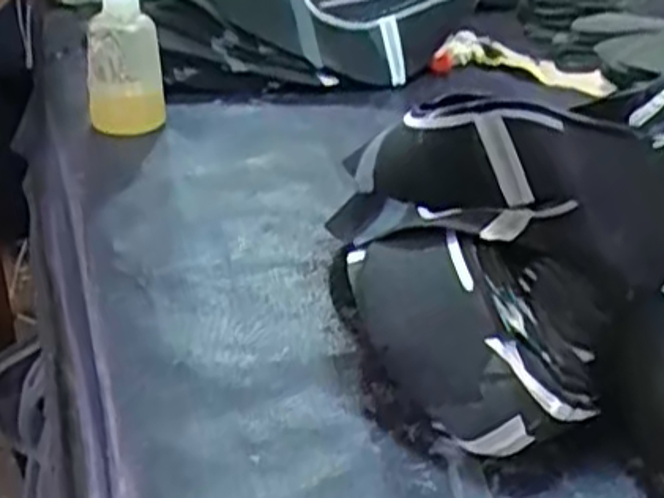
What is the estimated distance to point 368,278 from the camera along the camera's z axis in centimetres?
50.8

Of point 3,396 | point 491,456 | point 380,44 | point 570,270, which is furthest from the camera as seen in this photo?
point 380,44

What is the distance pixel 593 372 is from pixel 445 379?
77mm

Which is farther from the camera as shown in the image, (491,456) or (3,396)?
(3,396)

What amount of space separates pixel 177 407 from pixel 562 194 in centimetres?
23.1

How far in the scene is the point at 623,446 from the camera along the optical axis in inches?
16.88

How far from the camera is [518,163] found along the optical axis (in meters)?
0.507

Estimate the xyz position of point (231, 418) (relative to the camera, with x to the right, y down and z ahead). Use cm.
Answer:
(-5.0, 8.4, 46.0)

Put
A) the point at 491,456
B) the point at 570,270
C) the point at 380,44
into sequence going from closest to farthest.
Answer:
the point at 491,456 → the point at 570,270 → the point at 380,44

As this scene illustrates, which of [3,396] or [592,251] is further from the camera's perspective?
[3,396]

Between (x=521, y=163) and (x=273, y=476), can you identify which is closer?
(x=273, y=476)

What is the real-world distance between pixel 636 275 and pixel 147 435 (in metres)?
0.247

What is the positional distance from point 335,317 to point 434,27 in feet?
1.698

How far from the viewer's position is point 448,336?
420mm

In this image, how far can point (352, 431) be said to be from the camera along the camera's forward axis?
0.454m

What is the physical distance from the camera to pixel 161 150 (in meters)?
0.805

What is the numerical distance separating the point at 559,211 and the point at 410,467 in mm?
168

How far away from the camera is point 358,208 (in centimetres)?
59.1

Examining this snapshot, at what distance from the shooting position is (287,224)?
25.98 inches

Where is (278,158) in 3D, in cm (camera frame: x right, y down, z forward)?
(-4.4, -7.5, 76.1)

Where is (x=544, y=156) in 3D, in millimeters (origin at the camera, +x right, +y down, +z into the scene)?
(112, -48, 488)

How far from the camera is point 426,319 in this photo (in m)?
0.435

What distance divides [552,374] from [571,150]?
0.380ft
